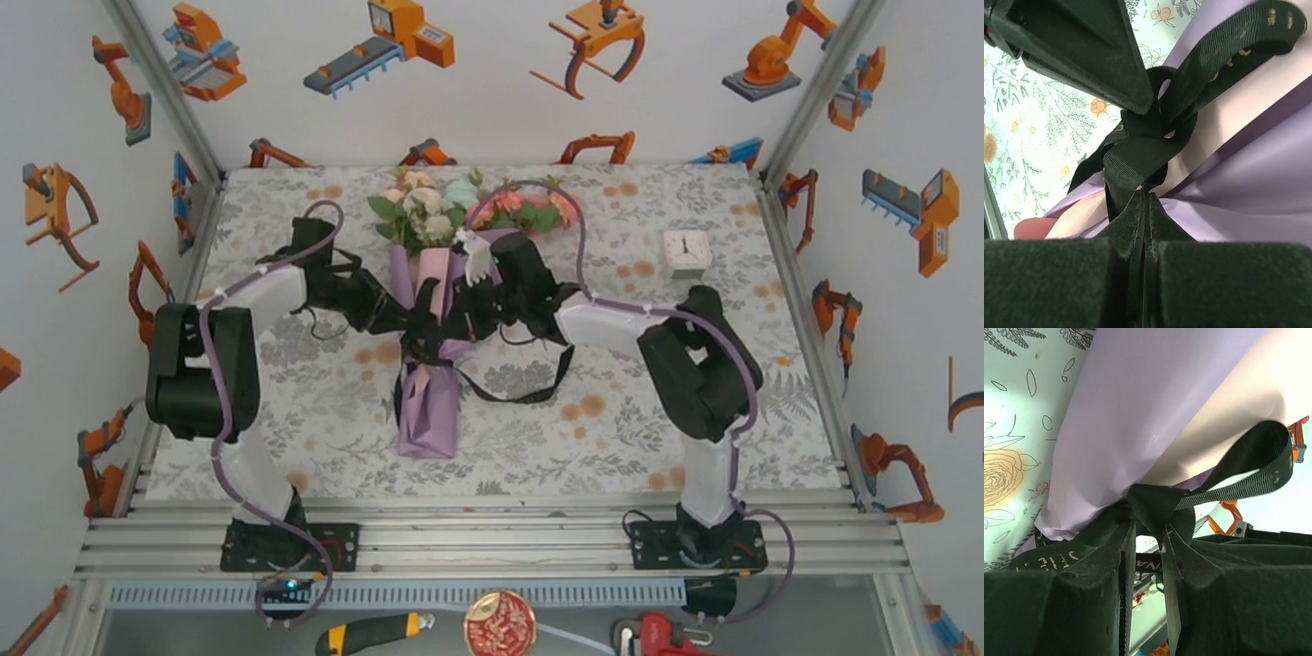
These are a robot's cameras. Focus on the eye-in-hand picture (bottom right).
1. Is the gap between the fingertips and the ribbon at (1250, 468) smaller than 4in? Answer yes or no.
Yes.
